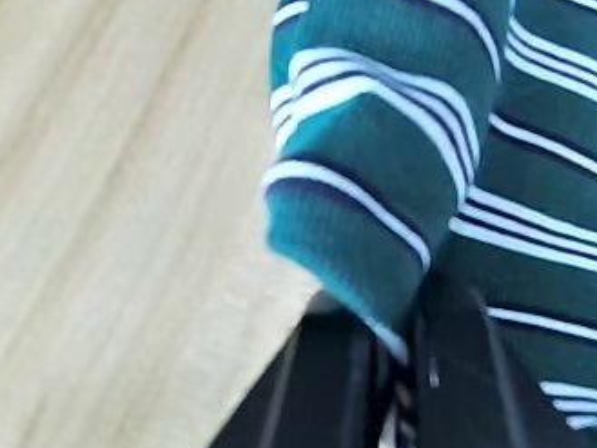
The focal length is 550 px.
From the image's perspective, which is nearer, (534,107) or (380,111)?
(380,111)

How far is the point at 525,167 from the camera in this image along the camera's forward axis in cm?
11.3

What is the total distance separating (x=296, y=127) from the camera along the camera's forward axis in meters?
0.086

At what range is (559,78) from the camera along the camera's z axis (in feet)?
0.398

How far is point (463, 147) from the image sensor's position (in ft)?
0.301

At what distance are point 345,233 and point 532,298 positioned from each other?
0.172ft

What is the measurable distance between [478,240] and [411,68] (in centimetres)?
3.8

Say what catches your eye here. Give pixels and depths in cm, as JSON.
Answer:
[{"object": "hem", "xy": [371, 204], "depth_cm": 7.5}]

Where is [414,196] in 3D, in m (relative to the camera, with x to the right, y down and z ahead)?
(0.017, -0.004, 0.080)

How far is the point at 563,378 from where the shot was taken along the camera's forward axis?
10.0cm

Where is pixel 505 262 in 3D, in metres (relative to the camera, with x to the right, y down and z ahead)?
(0.041, 0.008, 0.106)

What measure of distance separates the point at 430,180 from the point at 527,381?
0.034 meters

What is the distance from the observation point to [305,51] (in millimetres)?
90

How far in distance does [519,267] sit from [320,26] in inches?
2.35

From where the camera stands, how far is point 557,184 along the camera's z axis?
114 mm

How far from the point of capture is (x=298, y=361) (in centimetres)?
6.9
